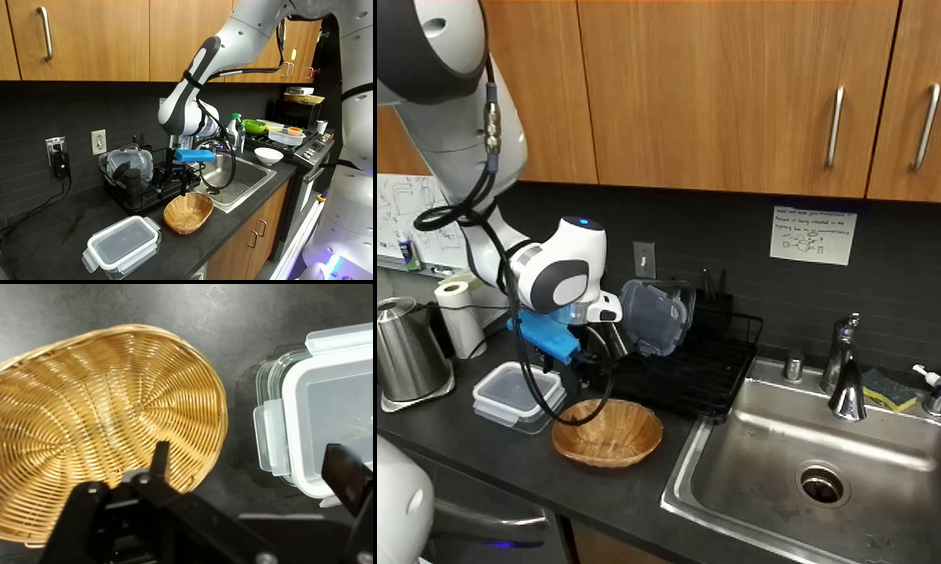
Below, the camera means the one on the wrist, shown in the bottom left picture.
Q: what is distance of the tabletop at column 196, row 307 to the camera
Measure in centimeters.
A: Roughly 27.8 centimeters.
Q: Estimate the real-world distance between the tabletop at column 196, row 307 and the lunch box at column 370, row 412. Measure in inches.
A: Roughly 7.8 inches.
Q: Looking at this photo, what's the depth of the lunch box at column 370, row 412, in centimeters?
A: Roughly 27.0 centimeters.
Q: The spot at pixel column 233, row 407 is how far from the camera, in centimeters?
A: Roughly 30.6 centimeters.
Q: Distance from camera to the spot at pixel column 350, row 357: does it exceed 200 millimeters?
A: Yes.
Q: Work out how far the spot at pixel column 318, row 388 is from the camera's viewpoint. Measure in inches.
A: Roughly 10.2 inches.
